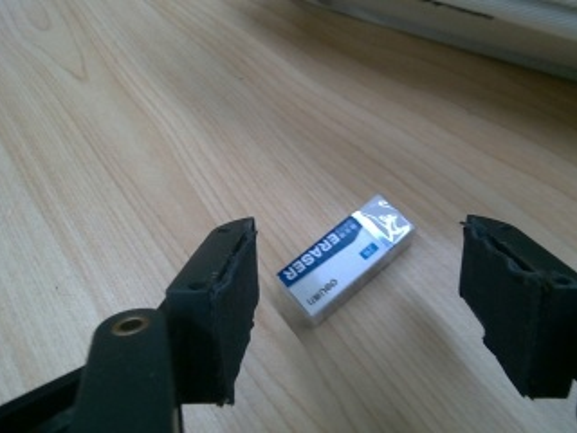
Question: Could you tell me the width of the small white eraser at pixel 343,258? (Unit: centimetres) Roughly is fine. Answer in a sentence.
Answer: The estimated width of the small white eraser at pixel 343,258 is 2 cm.

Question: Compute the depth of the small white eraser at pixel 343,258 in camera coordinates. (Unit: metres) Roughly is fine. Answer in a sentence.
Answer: From the lens, the small white eraser at pixel 343,258 is about 0.12 m away.

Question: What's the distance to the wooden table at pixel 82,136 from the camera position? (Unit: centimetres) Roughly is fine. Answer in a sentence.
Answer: The wooden table at pixel 82,136 appears at a camera distance of 16 cm.

